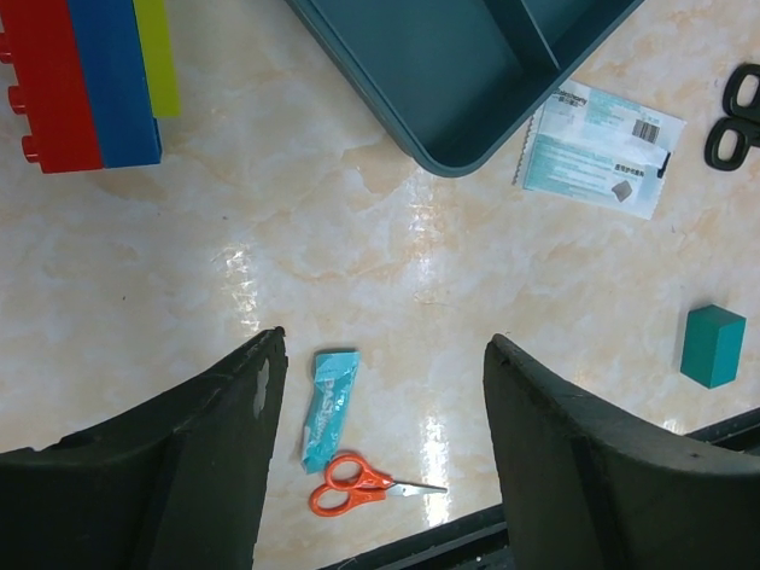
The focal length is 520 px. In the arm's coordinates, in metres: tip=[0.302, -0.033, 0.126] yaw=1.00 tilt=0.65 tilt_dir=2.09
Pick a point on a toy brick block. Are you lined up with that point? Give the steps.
Toy brick block: at (103, 17)
Spot straight below the gripper: (301, 255)
Gap right in the picture: about -0.068 m
Gap up in the picture: about 0.094 m
Picture right, in the arm's axes = (cos(yaw), sin(yaw)) = (cos(1.00), sin(1.00)) = (0.540, 0.841)
Picture up, in the arm's axes = (-sin(yaw), cos(yaw)) = (-0.841, 0.540)
Move = gap right * picture right + gap up * picture up = -0.068 * (0.540, 0.841) + 0.094 * (-0.841, 0.540) = (-0.116, -0.006) m
Goal = tip + move = (0.302, -0.033) + (-0.116, -0.006) = (0.186, -0.039) m
Length of the move = sqrt((-0.116)^2 + (-0.006)^2) = 0.116 m
Lined up (within 0.02 m)? 0.116 >= 0.02, so no
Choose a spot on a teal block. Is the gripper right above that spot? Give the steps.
Teal block: at (714, 333)
Spot straight below the gripper: (301, 255)
Gap right in the picture: about 0.273 m
Gap up in the picture: about -0.075 m
Picture right, in the arm's axes = (cos(yaw), sin(yaw)) = (cos(1.00), sin(1.00)) = (0.540, 0.841)
Picture up, in the arm's axes = (-sin(yaw), cos(yaw)) = (-0.841, 0.540)
Move = gap right * picture right + gap up * picture up = 0.273 * (0.540, 0.841) + (-0.075) * (-0.841, 0.540) = (0.210, 0.189) m
Goal = tip + move = (0.302, -0.033) + (0.210, 0.189) = (0.512, 0.156) m
Length of the move = sqrt(0.210^2 + 0.189^2) = 0.283 m
Lined up (within 0.02 m)? 0.283 >= 0.02, so no
